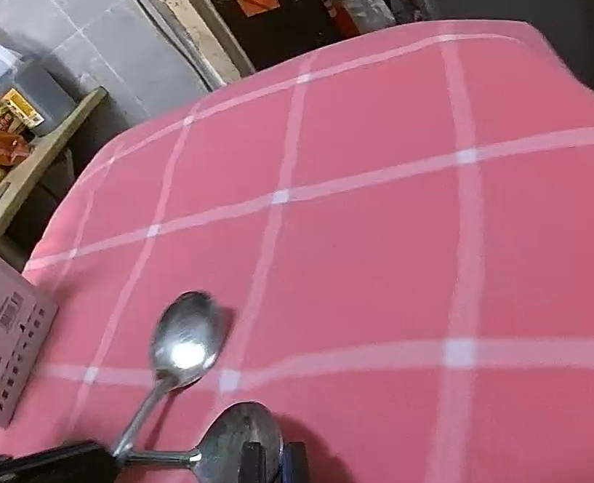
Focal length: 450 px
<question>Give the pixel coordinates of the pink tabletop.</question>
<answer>(516,260)</answer>
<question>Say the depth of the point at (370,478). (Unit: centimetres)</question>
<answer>about 11.4 centimetres</answer>
